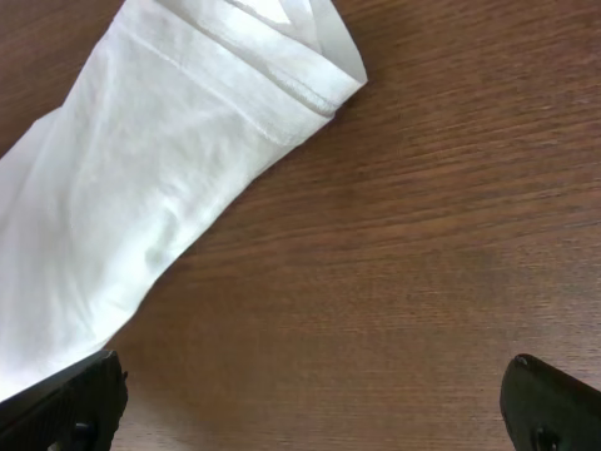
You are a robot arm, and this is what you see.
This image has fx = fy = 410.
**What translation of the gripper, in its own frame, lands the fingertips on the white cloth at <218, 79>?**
left 4.6 cm / up 5.4 cm / forward 13.1 cm

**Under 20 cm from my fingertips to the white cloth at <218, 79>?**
yes

